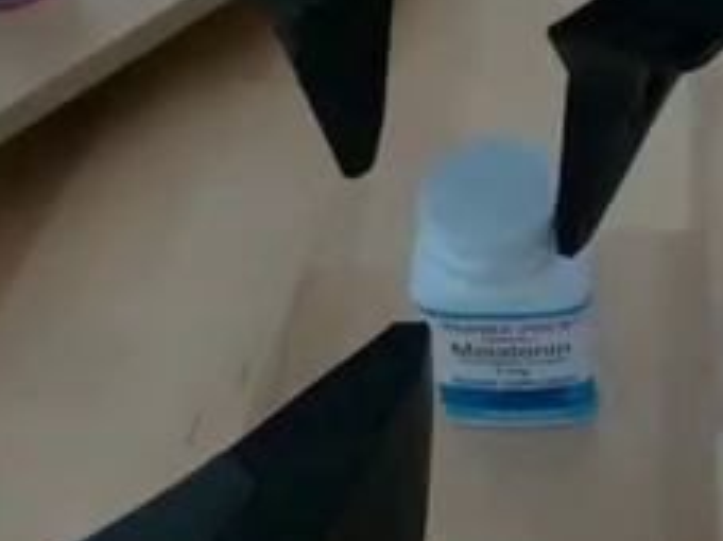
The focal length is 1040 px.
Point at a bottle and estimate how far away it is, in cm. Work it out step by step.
Position in the image: (501, 297)
Endpoints: (412, 289), (587, 279)
Apparent size = √((587 − 412)² + (289 − 279)²) = 175 px
Actual size ≈ 4.6 cm
Depth = focal length × actual size ÷ apparent size = 1040 × 4.6 ÷ 175 = 27.3 cm
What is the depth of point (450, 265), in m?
0.268
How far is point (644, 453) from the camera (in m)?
0.300
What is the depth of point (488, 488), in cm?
29.6
